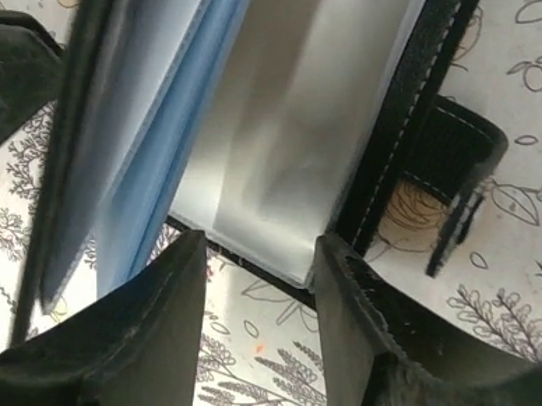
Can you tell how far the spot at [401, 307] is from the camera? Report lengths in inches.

It's roughly 3.8 inches from the lens.

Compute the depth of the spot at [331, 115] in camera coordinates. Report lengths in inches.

Roughly 5.8 inches from the viewpoint.

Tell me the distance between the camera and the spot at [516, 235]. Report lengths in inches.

It's roughly 5.4 inches from the lens.

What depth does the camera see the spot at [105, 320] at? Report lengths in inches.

About 3.6 inches.

